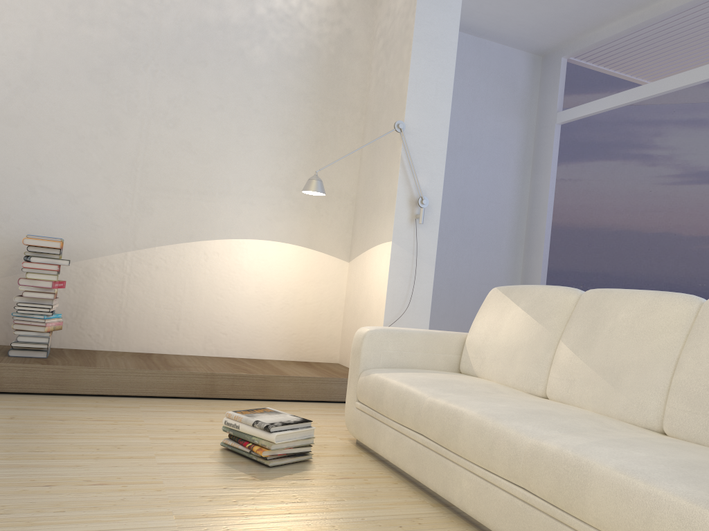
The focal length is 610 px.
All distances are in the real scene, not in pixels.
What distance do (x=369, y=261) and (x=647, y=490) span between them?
10.1 ft

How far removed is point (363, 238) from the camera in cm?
454

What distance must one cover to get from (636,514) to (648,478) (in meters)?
0.09

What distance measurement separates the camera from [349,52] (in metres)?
4.74

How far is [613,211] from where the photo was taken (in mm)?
9444

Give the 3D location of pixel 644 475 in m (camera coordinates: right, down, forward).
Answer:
(0.70, 0.51, 1.48)

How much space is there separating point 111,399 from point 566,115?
526cm

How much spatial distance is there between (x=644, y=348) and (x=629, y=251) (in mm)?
7771

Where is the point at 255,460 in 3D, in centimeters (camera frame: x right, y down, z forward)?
(-41, 80, 253)

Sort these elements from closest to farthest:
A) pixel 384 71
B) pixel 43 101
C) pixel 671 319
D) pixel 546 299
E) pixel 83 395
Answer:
1. pixel 671 319
2. pixel 546 299
3. pixel 83 395
4. pixel 43 101
5. pixel 384 71

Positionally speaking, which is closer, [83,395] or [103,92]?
[83,395]

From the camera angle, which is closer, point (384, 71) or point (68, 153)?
point (68, 153)

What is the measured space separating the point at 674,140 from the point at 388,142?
21.9 feet

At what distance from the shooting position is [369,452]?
284 cm

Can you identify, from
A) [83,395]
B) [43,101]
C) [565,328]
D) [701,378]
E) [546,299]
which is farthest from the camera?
[43,101]

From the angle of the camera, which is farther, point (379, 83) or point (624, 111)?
point (624, 111)

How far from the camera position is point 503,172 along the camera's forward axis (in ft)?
22.1

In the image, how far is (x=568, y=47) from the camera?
6.55m

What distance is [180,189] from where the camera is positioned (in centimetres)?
425

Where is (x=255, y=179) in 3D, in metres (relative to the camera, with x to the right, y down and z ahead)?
(-0.72, -0.63, 4.46)

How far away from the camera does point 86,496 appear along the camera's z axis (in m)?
1.95

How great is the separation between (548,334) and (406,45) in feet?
8.06

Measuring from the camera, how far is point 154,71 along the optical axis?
4.18 m
